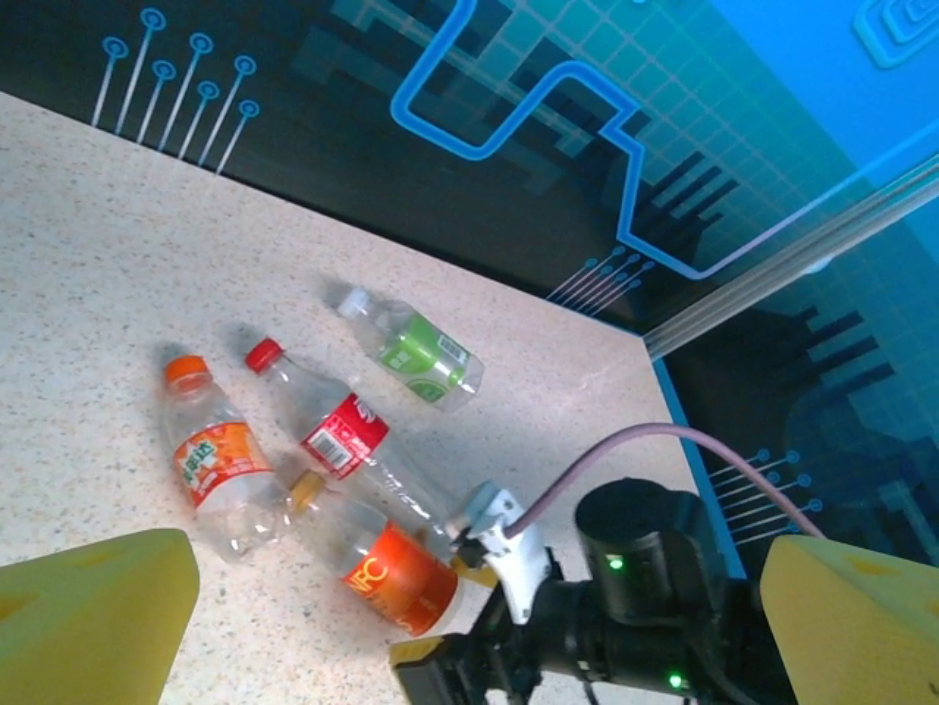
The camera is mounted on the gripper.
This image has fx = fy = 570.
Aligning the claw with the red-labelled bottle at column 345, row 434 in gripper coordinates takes 10.5cm to the left and 19.2cm down.
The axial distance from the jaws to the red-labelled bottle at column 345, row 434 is 30.6cm.
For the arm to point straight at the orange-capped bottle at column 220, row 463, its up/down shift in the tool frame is 16.8cm down.
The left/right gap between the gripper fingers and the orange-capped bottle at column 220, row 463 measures 17.3cm to the left.
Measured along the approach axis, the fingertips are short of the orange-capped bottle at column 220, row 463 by 23.6cm.
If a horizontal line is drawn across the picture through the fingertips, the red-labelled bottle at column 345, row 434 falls above it.
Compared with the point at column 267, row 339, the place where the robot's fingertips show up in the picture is lower.
